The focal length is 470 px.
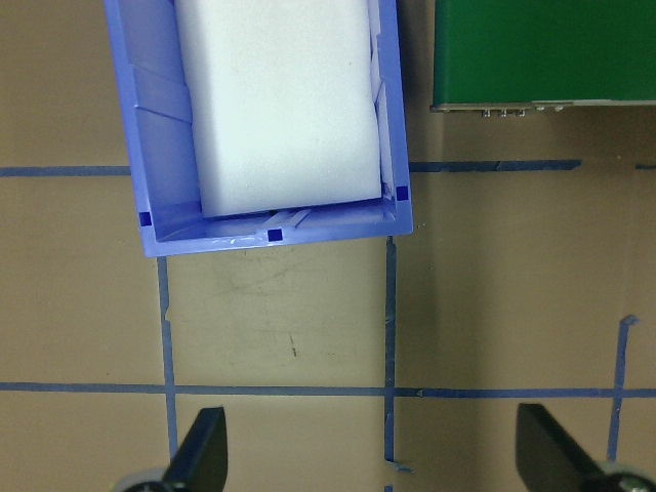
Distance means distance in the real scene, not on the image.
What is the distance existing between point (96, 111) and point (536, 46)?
1.369ft

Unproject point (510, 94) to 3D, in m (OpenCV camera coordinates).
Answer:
(0.146, -0.124, 0.387)

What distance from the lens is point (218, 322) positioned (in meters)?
0.514

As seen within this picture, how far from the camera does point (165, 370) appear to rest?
0.528m

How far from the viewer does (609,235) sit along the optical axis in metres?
0.472

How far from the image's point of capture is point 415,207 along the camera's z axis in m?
0.479

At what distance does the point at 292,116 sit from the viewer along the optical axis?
0.434 m

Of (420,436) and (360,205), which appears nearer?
(360,205)

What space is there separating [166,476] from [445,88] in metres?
0.359

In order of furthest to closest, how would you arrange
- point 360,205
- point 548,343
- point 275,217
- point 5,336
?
point 5,336, point 548,343, point 360,205, point 275,217

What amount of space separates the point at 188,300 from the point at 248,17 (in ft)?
0.948

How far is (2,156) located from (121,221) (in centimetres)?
14.2

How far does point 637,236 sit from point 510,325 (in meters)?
0.151

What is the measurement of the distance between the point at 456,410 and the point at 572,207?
9.60 inches

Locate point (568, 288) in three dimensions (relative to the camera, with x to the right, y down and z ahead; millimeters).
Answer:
(241, 43, 484)

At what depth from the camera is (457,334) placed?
1.639ft

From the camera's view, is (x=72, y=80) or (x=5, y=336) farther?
(x=5, y=336)

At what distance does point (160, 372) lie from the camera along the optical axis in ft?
1.735

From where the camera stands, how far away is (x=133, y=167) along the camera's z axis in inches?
13.73

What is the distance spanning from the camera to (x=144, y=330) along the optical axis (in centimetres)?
52.1

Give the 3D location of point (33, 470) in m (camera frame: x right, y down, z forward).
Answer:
(-0.356, 0.268, 0.562)

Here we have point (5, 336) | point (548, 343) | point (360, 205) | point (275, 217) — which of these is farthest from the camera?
point (5, 336)

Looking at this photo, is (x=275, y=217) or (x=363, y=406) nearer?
(x=275, y=217)
